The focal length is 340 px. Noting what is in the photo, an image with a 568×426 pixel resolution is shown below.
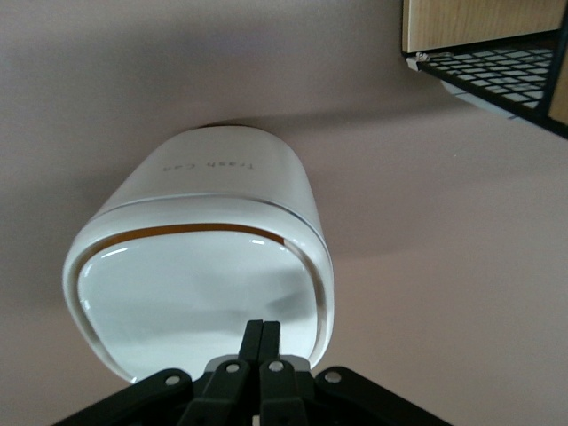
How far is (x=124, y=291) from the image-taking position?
15.7 centimetres

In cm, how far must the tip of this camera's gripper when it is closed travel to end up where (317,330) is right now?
3.6

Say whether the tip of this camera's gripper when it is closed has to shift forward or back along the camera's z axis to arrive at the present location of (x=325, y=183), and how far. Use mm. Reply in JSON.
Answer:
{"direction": "forward", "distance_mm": 131}

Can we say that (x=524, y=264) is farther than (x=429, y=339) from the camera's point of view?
No

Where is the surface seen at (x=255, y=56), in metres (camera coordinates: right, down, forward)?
(-0.022, -0.107, 0.231)

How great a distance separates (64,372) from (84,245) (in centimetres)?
35.6

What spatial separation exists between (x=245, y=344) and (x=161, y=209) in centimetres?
6.5

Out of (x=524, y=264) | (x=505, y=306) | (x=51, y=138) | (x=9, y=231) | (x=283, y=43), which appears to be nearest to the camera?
(x=283, y=43)

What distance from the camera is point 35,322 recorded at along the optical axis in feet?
1.168

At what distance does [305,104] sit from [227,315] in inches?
6.29

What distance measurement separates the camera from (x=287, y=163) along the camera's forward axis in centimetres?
22.1

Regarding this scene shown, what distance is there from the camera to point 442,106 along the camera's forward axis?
256mm

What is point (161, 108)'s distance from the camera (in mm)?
247

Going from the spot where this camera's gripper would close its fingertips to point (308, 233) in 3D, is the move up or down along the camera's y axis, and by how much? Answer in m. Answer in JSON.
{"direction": "up", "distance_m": 0.044}

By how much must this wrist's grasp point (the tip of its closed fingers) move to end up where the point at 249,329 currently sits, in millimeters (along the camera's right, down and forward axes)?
(-6, -6, -15)

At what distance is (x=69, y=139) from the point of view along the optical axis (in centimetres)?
25.6

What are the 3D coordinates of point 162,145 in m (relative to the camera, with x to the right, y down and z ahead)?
(-0.088, -0.049, 0.241)

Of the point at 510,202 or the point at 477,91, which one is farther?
the point at 510,202

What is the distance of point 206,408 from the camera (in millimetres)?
82

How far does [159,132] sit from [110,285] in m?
0.139

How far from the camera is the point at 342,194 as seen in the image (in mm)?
292

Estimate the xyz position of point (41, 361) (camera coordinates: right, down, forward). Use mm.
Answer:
(-284, 170, 389)

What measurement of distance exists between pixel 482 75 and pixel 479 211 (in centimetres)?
17.9

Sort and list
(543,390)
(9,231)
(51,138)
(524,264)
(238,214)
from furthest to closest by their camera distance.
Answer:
(543,390) > (524,264) > (9,231) > (51,138) > (238,214)

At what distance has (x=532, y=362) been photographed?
0.440 meters

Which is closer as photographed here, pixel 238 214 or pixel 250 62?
pixel 238 214

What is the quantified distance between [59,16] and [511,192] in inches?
14.47
